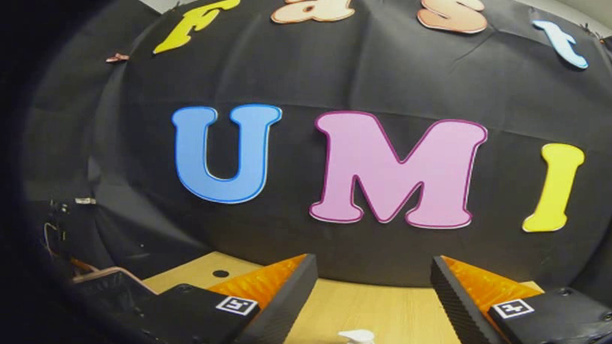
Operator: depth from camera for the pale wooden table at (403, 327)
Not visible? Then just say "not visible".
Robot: 391 millimetres.
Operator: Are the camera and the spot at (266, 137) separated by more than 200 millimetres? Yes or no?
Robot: Yes.
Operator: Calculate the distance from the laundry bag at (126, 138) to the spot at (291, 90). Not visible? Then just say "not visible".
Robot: not visible
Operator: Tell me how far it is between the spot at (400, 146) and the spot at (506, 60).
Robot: 397 millimetres.
